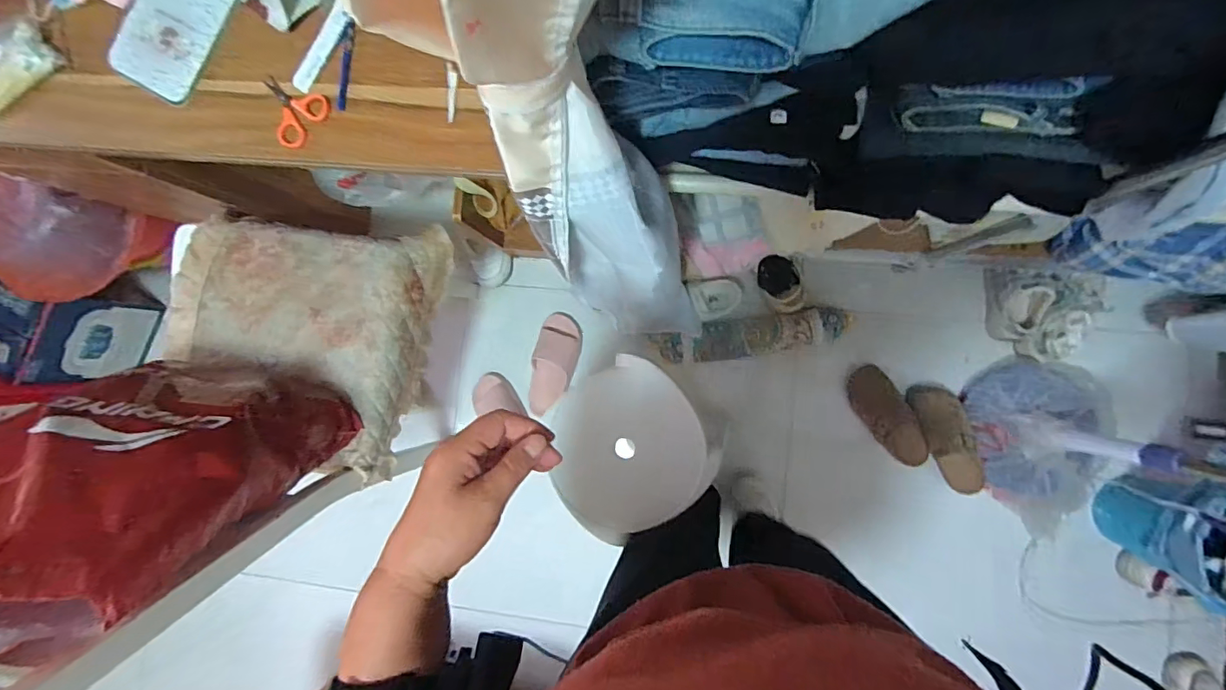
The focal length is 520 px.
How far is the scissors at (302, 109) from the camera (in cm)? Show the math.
Edges: (279, 84), (279, 144)
True size across the view ~ 6.3 cm
Apparent size = 144 - 84 = 60 px
Distance from the camera = focal length * true size / apparent size = 520 * 6.3 / 60 = 54.6 cm
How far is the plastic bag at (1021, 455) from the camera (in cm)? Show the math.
Edges: (1037, 360), (1037, 538)
True size across the view ~ 36.0 cm
Apparent size = 538 - 360 = 178 px
Distance from the camera = focal length * true size / apparent size = 520 * 36.0 / 178 = 105.2 cm
